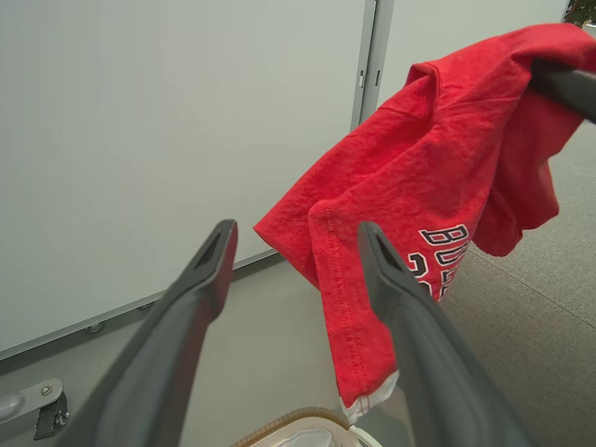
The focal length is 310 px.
Prompt: Looking from the camera, how much further away is pixel column 285, row 243 than pixel column 202, row 297?
Response: 148 millimeters

Prompt: If you measured from the camera, would the shirt @ column 437, row 162 or pixel column 17, row 367 be closer?
Response: The shirt @ column 437, row 162

Prompt: Can you tell me which is farther away, pixel column 512, row 174 or pixel column 495, row 308?
Response: Pixel column 495, row 308

Prompt: How far from pixel column 17, row 367 is the shirt @ column 437, row 162?
Response: 835 millimeters

Prompt: Report the depth value at pixel column 375, row 344.
Response: 193 millimeters

